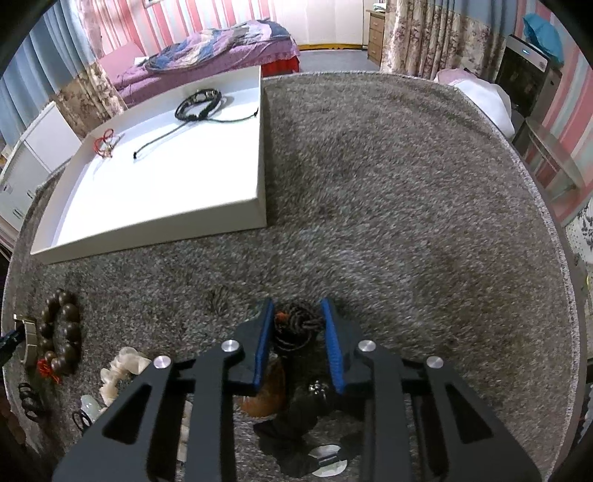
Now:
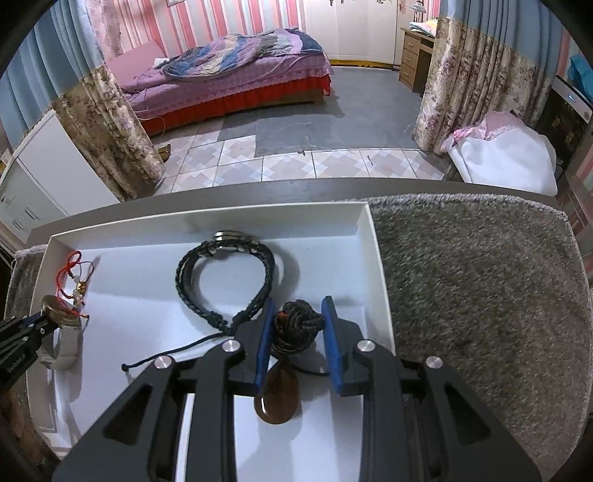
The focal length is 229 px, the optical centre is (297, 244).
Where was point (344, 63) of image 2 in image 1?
[315, 48]
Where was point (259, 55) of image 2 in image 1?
[233, 45]
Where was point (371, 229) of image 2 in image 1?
[259, 70]
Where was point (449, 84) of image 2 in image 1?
[401, 51]
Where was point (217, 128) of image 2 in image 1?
hidden
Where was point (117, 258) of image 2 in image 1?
[138, 127]
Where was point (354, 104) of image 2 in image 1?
hidden
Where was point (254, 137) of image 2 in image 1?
hidden
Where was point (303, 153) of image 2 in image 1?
hidden
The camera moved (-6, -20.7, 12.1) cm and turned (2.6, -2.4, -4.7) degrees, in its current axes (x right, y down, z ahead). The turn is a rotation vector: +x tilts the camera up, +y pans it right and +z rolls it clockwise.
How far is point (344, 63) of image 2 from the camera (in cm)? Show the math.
Same point in image 1: (315, 48)
Lens distortion: too large to triangulate
Depth by eye ~ 239.5 cm
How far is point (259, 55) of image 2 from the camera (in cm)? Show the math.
Same point in image 1: (233, 45)
Lens distortion: too large to triangulate
Depth by eye ~ 130.7 cm
